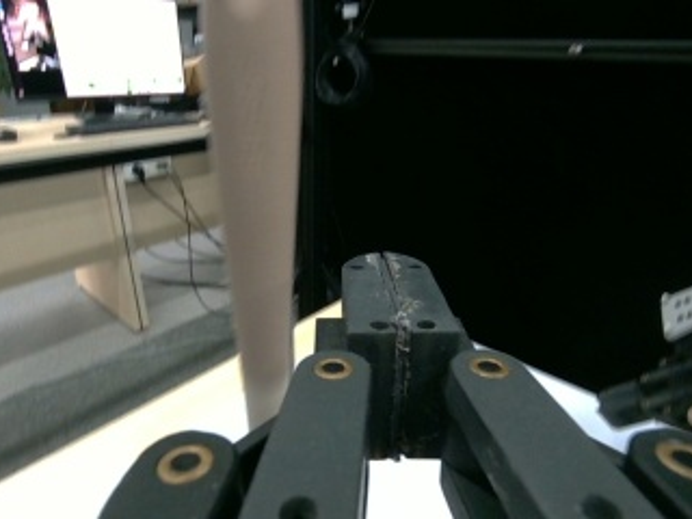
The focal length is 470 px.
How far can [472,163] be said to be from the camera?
1.273 m

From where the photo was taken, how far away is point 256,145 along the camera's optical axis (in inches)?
5.09

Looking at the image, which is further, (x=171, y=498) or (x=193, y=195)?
(x=193, y=195)

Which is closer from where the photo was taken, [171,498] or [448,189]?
[171,498]

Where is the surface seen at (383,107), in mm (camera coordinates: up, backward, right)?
(449, -1383, 111)

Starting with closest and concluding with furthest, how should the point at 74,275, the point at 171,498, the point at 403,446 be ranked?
the point at 171,498 → the point at 403,446 → the point at 74,275

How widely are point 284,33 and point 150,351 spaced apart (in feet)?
5.690

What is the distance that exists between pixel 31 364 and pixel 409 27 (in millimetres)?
1610

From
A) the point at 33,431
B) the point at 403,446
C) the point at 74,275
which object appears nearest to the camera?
the point at 403,446

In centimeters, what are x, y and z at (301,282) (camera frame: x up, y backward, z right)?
(-8.1, -168.6, -15.9)

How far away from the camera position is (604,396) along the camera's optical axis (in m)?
0.457

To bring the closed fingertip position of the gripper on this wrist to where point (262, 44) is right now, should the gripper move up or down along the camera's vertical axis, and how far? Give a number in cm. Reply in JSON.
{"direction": "up", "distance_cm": 6.2}

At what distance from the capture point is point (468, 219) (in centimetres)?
133.1

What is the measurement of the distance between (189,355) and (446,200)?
3.374ft

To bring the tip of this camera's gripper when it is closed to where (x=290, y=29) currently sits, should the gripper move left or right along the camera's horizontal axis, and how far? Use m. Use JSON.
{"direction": "left", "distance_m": 0.023}

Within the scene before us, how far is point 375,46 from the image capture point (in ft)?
4.342

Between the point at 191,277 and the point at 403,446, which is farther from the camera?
the point at 191,277

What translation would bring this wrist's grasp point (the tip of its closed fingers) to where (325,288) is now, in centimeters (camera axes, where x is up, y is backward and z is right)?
(-9.8, -159.5, -8.4)

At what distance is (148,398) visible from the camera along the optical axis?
1.448 metres

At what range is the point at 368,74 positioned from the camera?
4.288ft

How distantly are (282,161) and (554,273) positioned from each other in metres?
1.228

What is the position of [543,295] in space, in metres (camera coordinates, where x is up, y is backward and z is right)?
(-0.096, -1.259, 0.531)

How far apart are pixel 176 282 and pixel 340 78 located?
1.247m

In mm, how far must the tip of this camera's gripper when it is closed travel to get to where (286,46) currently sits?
69

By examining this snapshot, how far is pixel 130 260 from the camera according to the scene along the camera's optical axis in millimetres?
1695

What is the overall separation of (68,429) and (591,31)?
1678 millimetres

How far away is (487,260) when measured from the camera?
133.1 cm
